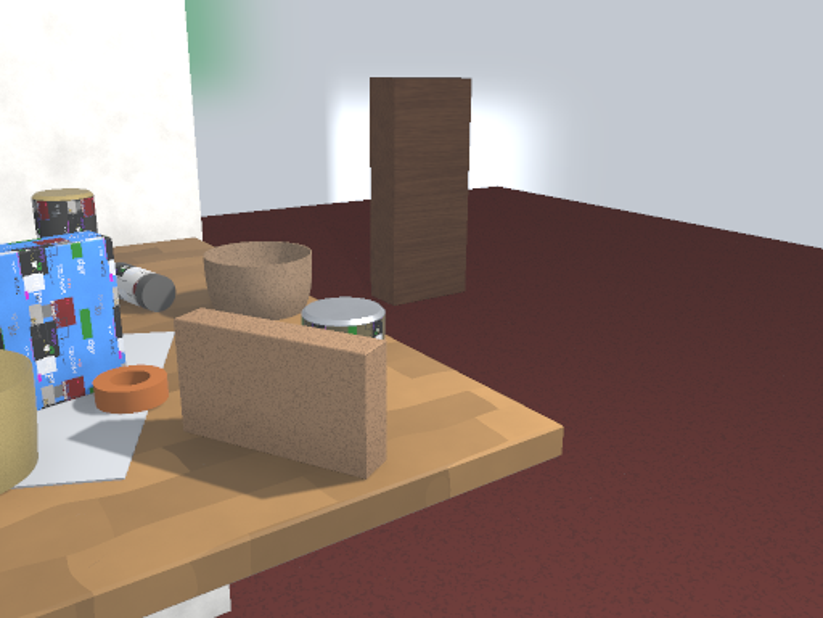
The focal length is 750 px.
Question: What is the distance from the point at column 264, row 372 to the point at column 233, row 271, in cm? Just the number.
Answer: 30.2

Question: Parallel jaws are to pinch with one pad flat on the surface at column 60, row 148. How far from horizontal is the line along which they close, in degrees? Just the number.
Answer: 0

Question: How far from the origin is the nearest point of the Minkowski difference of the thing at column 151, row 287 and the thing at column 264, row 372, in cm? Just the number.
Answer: 28.8

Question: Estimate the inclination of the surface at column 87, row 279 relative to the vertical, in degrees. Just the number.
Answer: 0

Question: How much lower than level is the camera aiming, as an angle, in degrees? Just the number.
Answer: 18

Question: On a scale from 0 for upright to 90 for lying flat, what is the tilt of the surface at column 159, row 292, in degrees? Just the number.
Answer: 0

